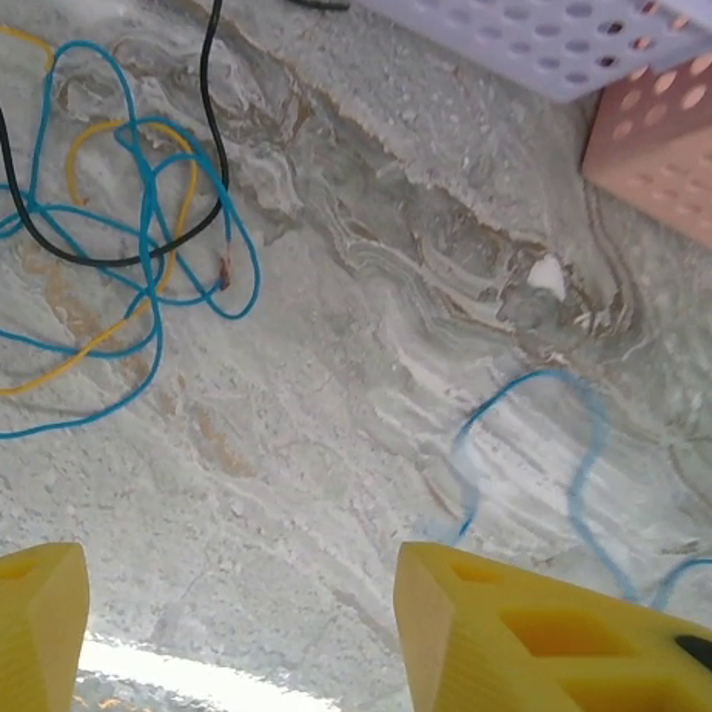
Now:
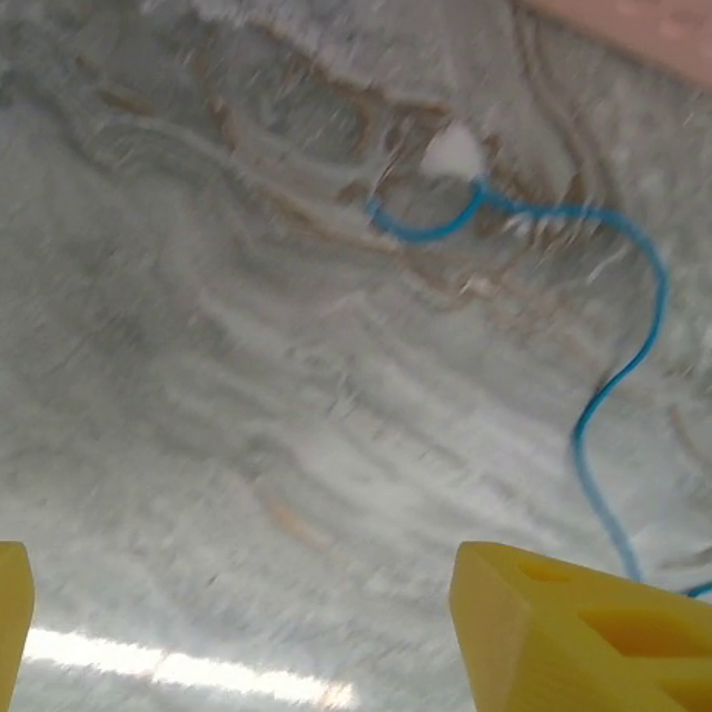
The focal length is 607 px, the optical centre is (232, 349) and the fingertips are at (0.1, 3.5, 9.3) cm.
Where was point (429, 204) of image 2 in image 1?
[531, 304]
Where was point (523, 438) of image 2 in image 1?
[580, 458]
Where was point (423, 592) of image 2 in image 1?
[516, 553]
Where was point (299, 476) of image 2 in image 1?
[449, 471]
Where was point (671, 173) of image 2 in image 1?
[675, 294]
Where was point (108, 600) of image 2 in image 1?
[334, 541]
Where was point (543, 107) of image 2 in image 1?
[600, 247]
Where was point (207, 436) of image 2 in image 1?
[398, 440]
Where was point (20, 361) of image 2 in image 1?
[297, 385]
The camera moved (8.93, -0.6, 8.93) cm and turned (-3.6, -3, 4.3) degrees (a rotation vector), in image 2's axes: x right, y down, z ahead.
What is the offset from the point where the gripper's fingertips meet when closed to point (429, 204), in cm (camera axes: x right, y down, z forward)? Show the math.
Same point in image 1: (531, 304)
Lens distortion: small
Corrected for the turn = (531, 304) rotated by (3.6, 3, -4.3) degrees = (568, 239)
Parallax in x = 568 - 429 = 139 px
Pixels from centre = 568 - 232 = 336 px
Depth = (focal length * move right - pixels from centre * move ahead) / parallax = (607 * 8.93 - 336 * 8.93) / 139 = (5420.51 - 3000.48) / 139 = 2420.03 / 139 = 17.4 cm
Right of the camera = (x - centre x) * depth / focal length = (429 - 232) * 17.4 / 607 = 5.6 cm
Down from the camera = (y - centre y) * depth / focal length = (204 - 349) * 17.4 / 607 = -4.2 cm
From the fingertips = (right, down, depth) - fingertips = (5.6, -4.2, 17.4) - (0.1, 3.5, 9.3) = (5.5, -7.7, 8.1) cm
If I closed now, would that point be between the fingertips? no
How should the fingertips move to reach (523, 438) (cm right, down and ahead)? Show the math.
Same point in image 1: (580, 458)
Lens distortion: small
Corrected for the turn = (580, 458) rotated by (3.6, 3, -4.3) degrees = (627, 394)
Parallax in x = 627 - 523 = 104 px
Pixels from centre = 627 - 232 = 395 px
Depth = (focal length * move right - pixels from centre * move ahead) / parallax = (607 * 8.93 - 395 * 8.93) / 104 = (5420.51 - 3527.35) / 104 = 1893.16 / 104 = 18.2 cm
Right of the camera = (x - centre x) * depth / focal length = (523 - 232) * 18.2 / 607 = 8.7 cm
Down from the camera = (y - centre y) * depth / focal length = (438 - 349) * 18.2 / 607 = 2.7 cm
From the fingertips = (right, down, depth) - fingertips = (8.7, 2.7, 18.2) - (0.1, 3.5, 9.3) = (8.6, -0.8, 8.9) cm
If I closed now, would that point be between the fingertips? no
